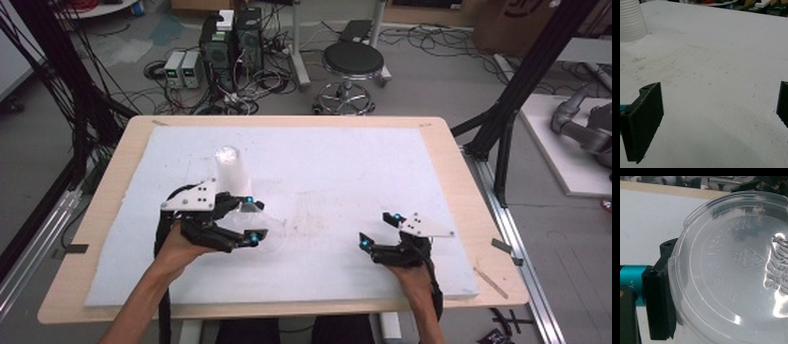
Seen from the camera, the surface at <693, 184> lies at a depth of seventy-six inches.
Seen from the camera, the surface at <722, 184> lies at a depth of eighty-eight inches.
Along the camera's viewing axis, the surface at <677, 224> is eighteen inches out.
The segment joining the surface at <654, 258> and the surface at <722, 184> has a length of eighty inches.
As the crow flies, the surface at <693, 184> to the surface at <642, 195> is fifty-seven inches.
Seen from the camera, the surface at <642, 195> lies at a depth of twenty-three inches.
